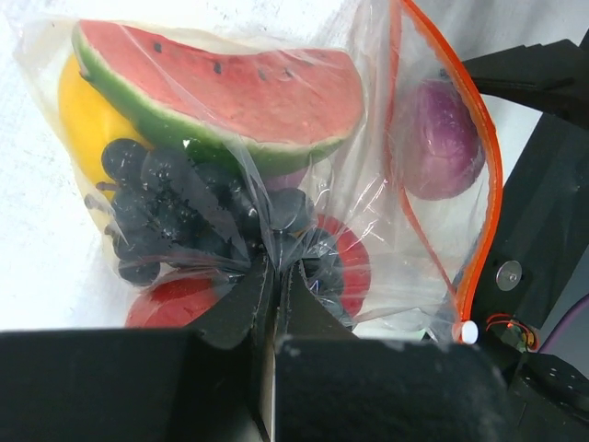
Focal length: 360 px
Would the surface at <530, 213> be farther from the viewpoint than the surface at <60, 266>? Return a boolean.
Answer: true
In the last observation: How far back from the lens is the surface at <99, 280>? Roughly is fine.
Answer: Around 24 centimetres.
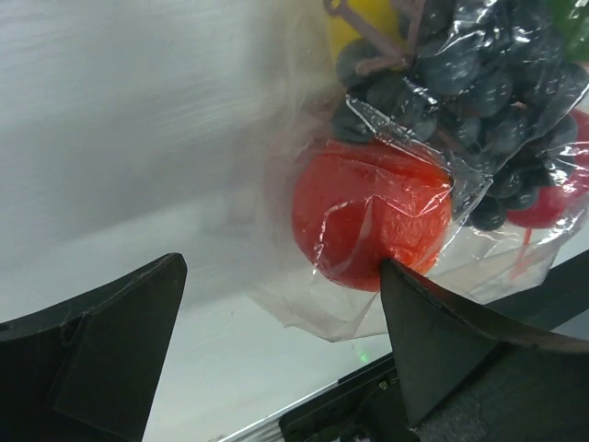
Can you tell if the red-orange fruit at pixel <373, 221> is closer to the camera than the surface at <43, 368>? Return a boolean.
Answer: false
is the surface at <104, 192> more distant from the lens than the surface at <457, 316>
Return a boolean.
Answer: true
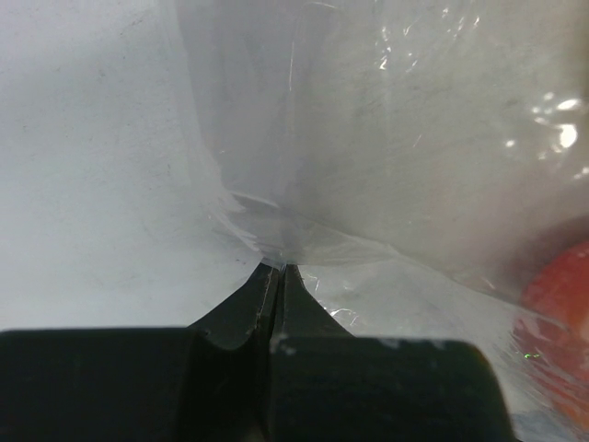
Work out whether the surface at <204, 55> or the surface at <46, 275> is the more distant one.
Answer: I think the surface at <46, 275>.
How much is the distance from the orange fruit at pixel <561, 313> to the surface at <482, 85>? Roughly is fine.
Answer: About 10 centimetres, straight-line.
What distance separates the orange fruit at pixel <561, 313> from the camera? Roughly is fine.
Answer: Roughly 14 centimetres from the viewpoint.
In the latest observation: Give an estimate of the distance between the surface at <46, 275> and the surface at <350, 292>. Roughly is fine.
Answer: My estimate is 14 centimetres.
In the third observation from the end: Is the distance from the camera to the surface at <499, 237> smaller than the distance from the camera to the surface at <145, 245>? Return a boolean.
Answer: false
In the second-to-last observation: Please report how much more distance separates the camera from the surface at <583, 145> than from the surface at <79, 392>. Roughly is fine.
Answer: My estimate is 9 centimetres.
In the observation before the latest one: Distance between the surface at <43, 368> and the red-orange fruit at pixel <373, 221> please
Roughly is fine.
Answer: Looks like 11 centimetres.
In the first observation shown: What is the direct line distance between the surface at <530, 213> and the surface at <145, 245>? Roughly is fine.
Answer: ~34 centimetres
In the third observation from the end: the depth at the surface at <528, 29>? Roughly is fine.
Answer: Around 29 centimetres.
